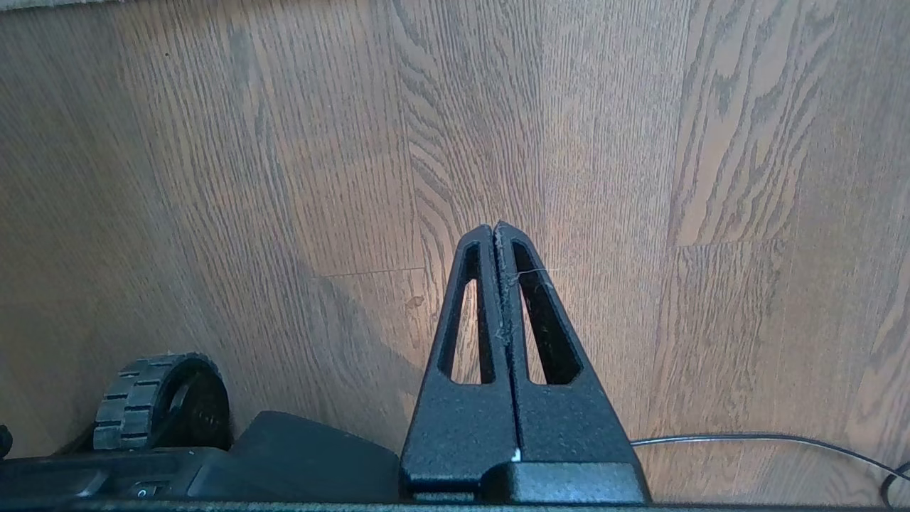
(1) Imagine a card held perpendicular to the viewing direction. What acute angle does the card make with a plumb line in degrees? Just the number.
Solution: 67
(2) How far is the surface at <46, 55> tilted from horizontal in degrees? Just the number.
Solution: 0
